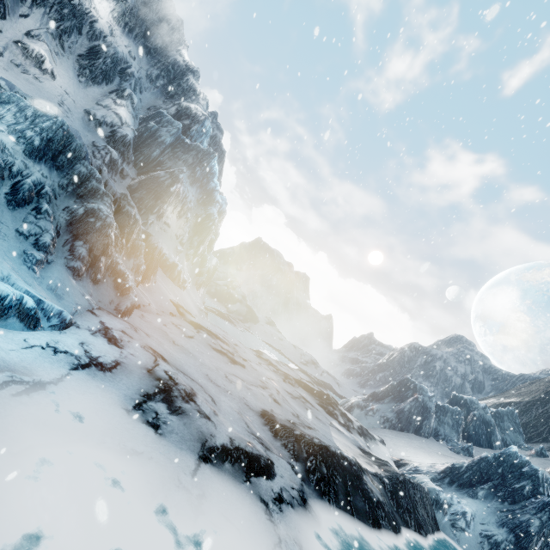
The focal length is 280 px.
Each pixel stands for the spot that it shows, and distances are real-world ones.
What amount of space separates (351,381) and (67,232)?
76.1 metres

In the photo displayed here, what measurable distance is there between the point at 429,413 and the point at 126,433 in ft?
106

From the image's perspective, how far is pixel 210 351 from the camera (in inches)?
603

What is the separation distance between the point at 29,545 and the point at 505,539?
21161 mm

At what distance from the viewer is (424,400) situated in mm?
30453

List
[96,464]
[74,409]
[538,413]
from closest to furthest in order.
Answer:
1. [96,464]
2. [74,409]
3. [538,413]

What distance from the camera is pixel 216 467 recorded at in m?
6.50

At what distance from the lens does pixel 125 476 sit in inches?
191

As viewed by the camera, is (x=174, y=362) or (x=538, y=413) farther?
(x=538, y=413)

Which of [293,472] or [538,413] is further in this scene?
[538,413]

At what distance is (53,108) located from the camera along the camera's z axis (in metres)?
17.6

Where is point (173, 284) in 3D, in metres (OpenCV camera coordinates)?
(-8.32, 0.74, 22.47)

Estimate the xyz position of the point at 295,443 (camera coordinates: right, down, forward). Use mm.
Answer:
(737, 6128, 10031)

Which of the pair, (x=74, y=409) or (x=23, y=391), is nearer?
(x=23, y=391)

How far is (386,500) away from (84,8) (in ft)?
125

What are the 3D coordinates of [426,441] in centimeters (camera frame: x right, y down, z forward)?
(1474, 1616, 2672)

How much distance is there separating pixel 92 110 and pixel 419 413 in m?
40.9

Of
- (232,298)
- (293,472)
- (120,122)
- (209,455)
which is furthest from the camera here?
(232,298)

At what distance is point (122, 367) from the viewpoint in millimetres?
7594

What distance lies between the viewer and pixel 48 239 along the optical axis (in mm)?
8789

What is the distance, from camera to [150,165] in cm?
2544

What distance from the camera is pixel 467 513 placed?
48.3 ft

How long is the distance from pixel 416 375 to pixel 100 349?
77.8 metres
